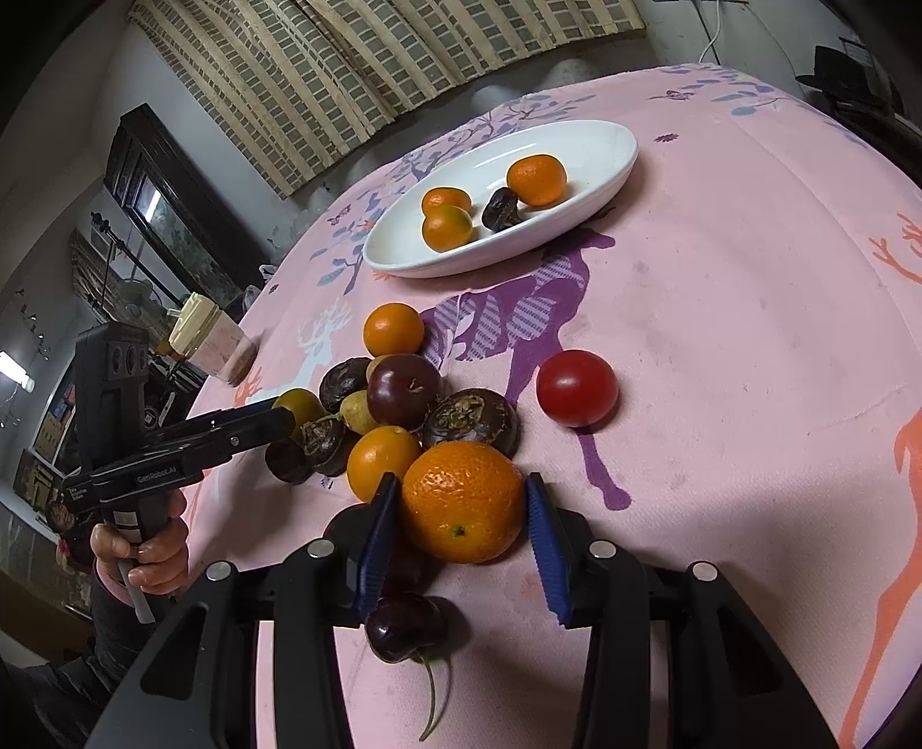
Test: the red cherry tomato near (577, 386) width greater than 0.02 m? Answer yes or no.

Yes

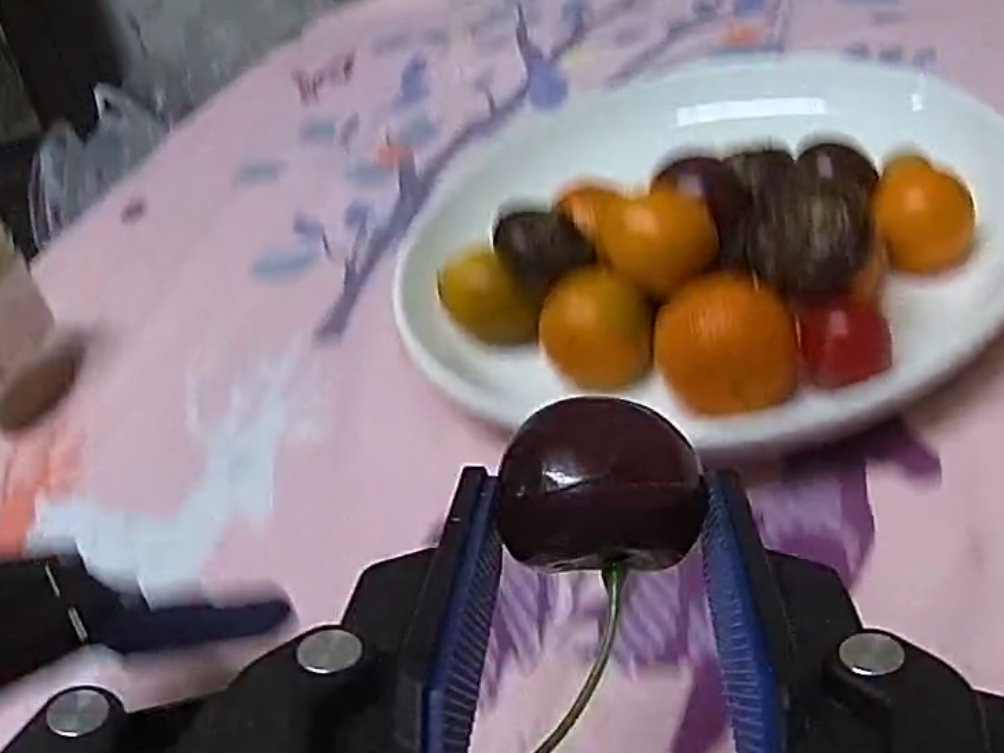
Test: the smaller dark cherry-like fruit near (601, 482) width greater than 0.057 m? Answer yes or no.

No

